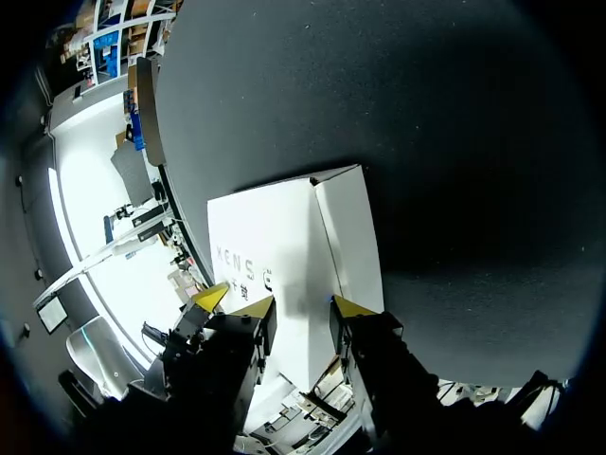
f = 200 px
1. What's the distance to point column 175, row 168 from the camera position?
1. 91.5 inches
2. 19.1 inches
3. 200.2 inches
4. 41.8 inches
2
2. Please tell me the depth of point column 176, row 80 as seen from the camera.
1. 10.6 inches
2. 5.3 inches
1
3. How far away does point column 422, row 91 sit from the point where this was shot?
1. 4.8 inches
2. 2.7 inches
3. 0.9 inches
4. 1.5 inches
2
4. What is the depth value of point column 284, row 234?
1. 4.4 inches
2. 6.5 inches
1
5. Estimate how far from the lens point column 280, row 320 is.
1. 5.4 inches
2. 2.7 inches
1
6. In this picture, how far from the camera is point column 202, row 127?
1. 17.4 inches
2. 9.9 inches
2
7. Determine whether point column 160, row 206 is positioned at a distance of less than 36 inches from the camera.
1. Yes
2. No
2
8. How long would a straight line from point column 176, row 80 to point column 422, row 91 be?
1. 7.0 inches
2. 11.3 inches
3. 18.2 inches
3
